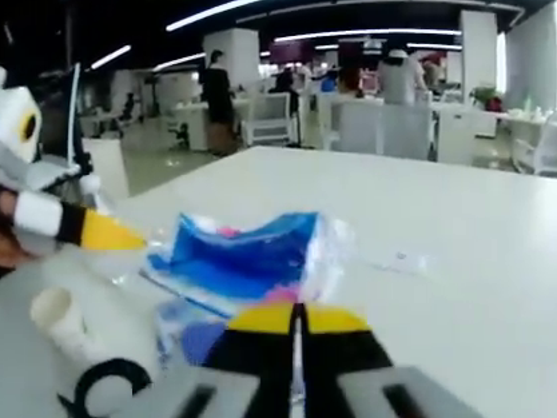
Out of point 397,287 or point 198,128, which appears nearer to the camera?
point 397,287

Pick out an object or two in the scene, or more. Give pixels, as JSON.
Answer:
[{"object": "paper cup", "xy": [58, 318]}]

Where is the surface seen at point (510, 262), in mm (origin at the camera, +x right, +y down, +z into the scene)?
(382, 103, 341)

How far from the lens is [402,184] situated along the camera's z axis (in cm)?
68.7

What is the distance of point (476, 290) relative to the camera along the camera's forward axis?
315 millimetres

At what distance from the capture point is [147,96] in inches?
201.63

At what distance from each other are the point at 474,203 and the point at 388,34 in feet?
18.089

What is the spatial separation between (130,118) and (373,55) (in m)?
4.808

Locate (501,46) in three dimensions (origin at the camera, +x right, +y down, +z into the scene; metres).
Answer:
(4.349, -3.057, 3.420)

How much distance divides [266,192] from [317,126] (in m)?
4.654

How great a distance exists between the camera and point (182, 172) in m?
3.354

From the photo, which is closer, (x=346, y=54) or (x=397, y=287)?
(x=397, y=287)

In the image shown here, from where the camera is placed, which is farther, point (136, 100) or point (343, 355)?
point (136, 100)

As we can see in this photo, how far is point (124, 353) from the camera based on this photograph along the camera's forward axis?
0.276 meters

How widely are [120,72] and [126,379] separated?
6.294 m

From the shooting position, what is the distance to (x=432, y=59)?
4402mm

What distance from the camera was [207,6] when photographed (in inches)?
147.49

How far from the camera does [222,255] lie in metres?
0.186
